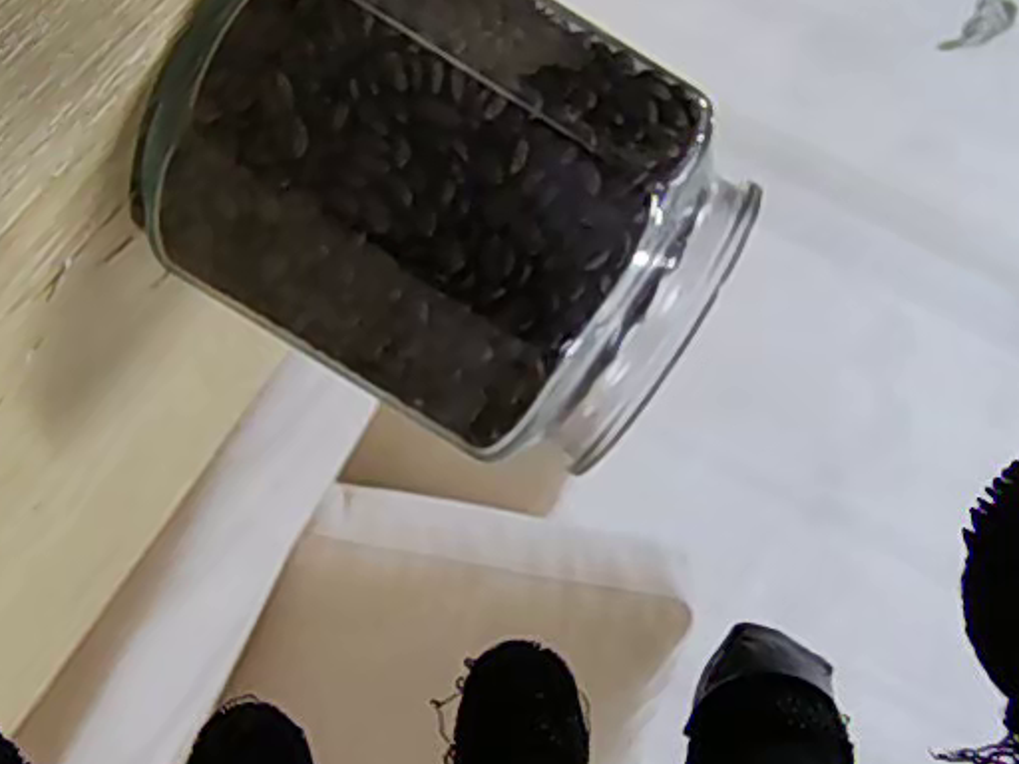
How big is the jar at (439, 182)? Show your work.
Real size ≈ 14.1 cm
Edges: (187, 28), (691, 336)
Size in the image = √((691 − 187)² + (336 − 28)²) = 591 px
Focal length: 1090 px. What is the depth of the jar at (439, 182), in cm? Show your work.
Depth = focal length × real size / size in the image = 1090 × 14.1 / 591 = 26.0 cm
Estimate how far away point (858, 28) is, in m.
0.867
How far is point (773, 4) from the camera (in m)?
0.858
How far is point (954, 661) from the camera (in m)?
0.624
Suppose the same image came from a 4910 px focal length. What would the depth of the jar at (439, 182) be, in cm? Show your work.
Depth = focal length × real size / size in the image = 4910 × 14.1 / 591 = 117.1 cm
